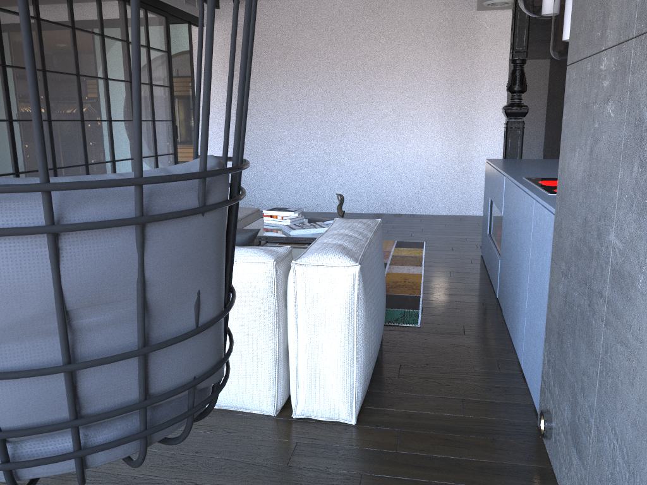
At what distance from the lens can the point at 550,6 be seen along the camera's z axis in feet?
10.4

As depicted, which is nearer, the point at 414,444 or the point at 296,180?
the point at 414,444

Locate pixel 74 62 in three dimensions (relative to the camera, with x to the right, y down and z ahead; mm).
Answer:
(-2077, -1532, 4680)

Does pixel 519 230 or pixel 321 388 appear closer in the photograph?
pixel 321 388

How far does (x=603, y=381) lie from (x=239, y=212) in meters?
4.04

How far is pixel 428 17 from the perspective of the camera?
6.65m

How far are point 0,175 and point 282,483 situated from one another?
126 inches

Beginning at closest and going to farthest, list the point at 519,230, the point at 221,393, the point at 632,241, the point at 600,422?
the point at 632,241 < the point at 600,422 < the point at 221,393 < the point at 519,230

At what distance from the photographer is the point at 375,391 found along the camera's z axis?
2.47m

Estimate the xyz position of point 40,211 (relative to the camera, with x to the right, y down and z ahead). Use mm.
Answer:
(-388, -47, 768)

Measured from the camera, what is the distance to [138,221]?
81 centimetres

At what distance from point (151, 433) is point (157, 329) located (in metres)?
0.18

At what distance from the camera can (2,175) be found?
3.91 meters

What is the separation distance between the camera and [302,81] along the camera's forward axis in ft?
23.3

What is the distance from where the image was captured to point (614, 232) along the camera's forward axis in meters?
1.34

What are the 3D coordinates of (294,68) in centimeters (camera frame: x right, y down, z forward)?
(-37, -224, 708)

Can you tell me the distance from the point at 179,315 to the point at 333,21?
660cm

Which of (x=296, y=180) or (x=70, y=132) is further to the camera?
(x=296, y=180)

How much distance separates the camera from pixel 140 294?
85 centimetres

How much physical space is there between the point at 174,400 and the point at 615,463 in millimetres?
998

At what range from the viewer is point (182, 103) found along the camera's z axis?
747 centimetres

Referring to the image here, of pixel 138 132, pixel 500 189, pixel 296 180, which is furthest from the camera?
pixel 296 180

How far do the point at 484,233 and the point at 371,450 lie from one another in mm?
3048
